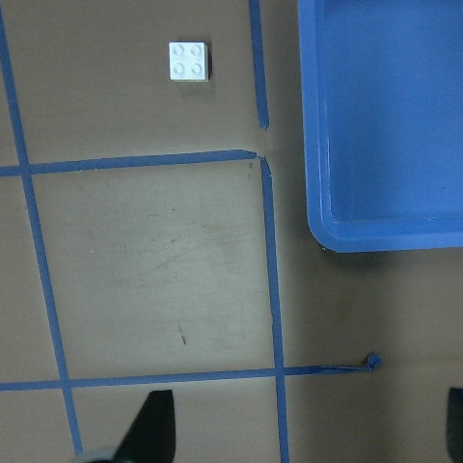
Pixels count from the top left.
Prompt: What two moves in the plane normal to the approach direction would put the TCP in line with the tray at column 439, row 124? Give it in inches.
Response: Move the gripper 5.6 inches right and 5.1 inches up.

Prompt: How far ahead of the fingertips is the tray at column 439, row 124, measured along the gripper's pointing direction? Give it in inches.
Response: Around 11.4 inches to go.

